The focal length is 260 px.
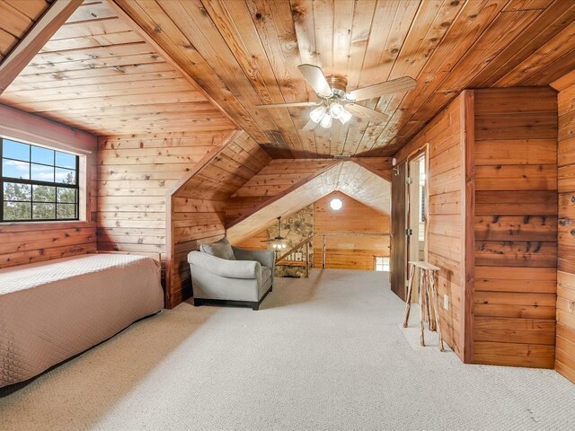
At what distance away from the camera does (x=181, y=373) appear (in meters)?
1.91

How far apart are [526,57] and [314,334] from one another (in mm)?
2650

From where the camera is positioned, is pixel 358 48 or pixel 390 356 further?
pixel 390 356

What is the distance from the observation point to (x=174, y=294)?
3.30 meters

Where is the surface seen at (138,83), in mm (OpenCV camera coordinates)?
(-1209, -1070, 2104)

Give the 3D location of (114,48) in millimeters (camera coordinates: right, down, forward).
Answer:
(-1108, -1067, 1657)

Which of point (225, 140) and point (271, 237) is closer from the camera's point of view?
point (225, 140)

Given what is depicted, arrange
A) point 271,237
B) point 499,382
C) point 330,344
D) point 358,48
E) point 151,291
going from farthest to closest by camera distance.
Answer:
point 271,237 > point 151,291 > point 330,344 > point 499,382 > point 358,48

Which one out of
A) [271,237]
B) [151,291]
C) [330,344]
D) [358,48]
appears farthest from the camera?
[271,237]

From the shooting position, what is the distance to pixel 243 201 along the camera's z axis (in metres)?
4.65

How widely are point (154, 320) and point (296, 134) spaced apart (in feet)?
8.79

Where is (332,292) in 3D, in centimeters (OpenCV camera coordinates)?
(70, 118, 396)

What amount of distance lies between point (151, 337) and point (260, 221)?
3502mm

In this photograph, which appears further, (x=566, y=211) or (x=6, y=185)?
(x=6, y=185)

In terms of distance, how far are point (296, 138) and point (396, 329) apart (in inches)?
97.0

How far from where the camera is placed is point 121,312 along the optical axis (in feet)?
8.29

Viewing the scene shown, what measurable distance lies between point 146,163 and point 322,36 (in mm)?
2778

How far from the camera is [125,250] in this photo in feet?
11.0

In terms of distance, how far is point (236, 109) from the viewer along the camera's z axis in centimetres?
246

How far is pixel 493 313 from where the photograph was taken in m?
2.03

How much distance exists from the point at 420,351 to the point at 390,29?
239 centimetres

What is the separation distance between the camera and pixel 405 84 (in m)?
1.50

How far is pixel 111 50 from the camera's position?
168 cm
